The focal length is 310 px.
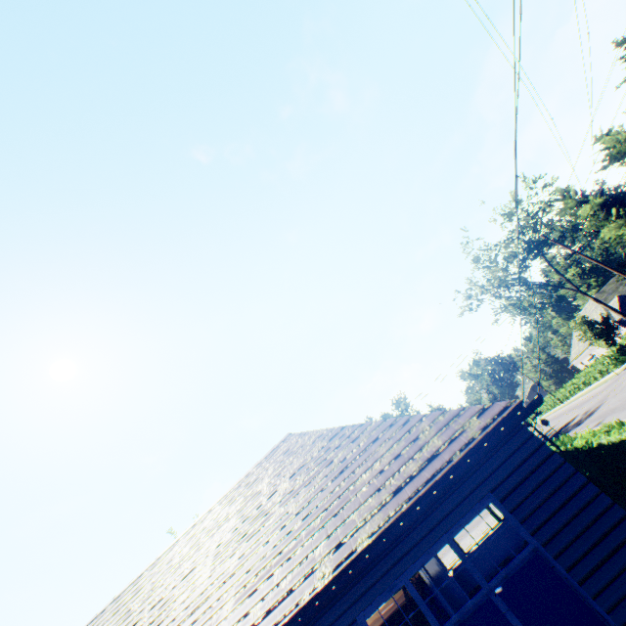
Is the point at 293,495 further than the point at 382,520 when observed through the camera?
Yes

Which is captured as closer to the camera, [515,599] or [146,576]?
[515,599]

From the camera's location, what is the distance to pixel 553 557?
4.38 m

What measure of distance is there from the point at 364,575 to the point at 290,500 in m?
3.17

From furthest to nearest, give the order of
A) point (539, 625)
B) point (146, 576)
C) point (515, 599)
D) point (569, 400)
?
point (569, 400), point (146, 576), point (515, 599), point (539, 625)

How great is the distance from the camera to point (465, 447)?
5.12m

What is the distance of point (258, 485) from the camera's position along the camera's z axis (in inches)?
401

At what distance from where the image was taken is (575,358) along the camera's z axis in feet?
185

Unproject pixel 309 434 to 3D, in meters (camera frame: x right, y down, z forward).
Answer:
(-0.11, 4.03, 10.36)

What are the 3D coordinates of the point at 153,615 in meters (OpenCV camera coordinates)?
(-4.38, 8.29, 8.57)

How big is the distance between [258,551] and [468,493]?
505 centimetres

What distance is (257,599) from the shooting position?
597 centimetres

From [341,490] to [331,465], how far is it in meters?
1.16

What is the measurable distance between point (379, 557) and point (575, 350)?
69819 millimetres

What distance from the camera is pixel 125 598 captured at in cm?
1112

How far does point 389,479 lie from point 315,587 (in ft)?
6.88

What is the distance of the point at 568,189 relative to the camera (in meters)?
25.1

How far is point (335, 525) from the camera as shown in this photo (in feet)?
19.5

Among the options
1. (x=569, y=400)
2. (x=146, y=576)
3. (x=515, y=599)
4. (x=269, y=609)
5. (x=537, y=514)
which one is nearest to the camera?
(x=537, y=514)

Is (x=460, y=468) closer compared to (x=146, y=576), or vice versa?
(x=460, y=468)

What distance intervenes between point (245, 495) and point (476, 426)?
8.19 metres

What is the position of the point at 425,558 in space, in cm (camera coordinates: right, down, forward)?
(177, 385, 489)

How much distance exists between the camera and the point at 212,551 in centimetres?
895
